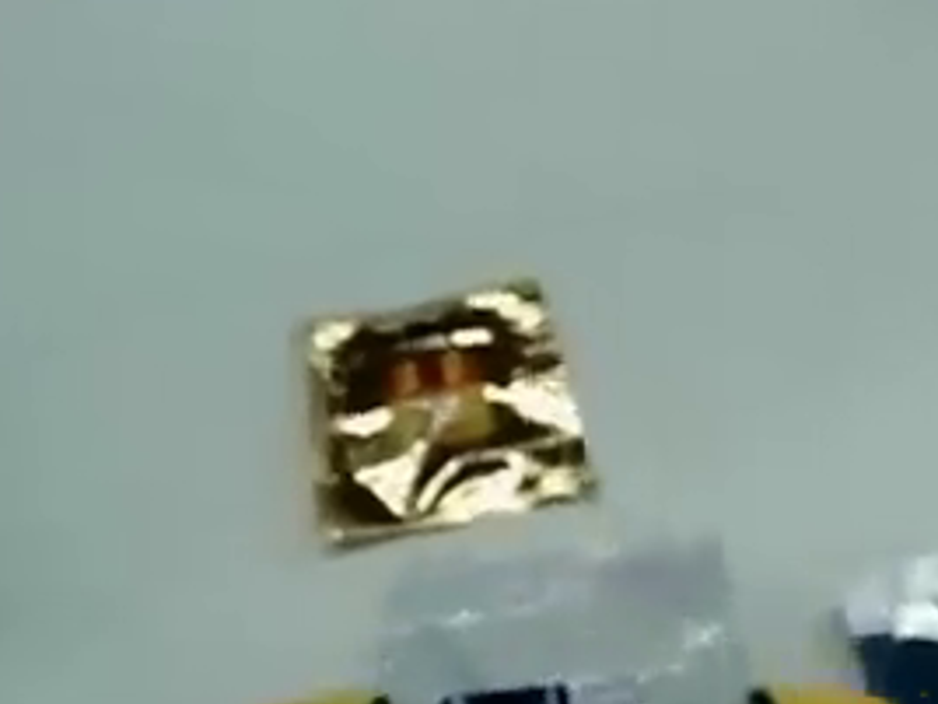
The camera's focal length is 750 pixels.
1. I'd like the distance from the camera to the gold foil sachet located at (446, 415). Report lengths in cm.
17.4 cm.
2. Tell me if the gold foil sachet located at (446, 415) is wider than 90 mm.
No.
